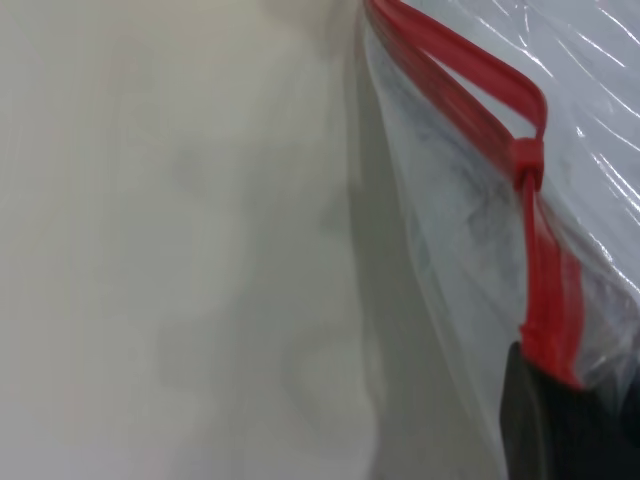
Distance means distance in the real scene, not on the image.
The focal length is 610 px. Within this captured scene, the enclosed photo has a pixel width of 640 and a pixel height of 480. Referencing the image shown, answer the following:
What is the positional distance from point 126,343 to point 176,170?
3.22 inches

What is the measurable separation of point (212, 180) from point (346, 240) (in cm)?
6.9

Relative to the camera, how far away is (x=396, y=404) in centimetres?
22.8

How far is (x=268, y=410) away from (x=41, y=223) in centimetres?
13.2

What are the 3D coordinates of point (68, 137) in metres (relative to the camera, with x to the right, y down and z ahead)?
(-0.120, -0.051, 0.288)

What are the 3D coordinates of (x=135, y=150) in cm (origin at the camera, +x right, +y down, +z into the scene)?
(-8.8, -4.5, 28.5)

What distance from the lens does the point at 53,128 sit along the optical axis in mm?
290

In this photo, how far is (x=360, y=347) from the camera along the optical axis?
0.778 feet

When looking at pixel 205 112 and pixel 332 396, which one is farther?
pixel 205 112

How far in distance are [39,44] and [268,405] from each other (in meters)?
0.218

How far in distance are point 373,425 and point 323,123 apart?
0.461ft

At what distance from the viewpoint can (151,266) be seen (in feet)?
0.855

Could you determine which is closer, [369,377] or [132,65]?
[369,377]

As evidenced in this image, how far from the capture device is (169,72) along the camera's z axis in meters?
0.302

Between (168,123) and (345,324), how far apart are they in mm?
131

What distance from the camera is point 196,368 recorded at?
24.0cm

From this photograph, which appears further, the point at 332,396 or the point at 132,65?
the point at 132,65

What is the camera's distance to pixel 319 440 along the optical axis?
220 mm

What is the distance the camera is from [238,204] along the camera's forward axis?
27.1 centimetres

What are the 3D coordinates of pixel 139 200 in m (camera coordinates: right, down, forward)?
(-0.083, -0.021, 0.274)

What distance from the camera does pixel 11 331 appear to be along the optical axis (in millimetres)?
249
